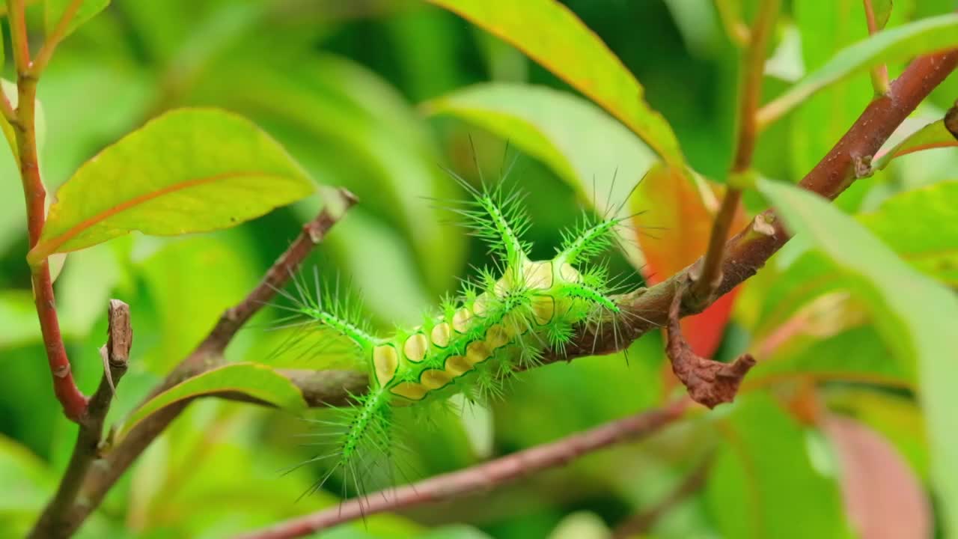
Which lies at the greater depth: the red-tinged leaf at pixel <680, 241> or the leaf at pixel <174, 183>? red-tinged leaf
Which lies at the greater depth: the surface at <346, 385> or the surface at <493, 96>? surface at <493, 96>
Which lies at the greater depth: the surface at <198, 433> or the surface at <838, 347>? surface at <198, 433>
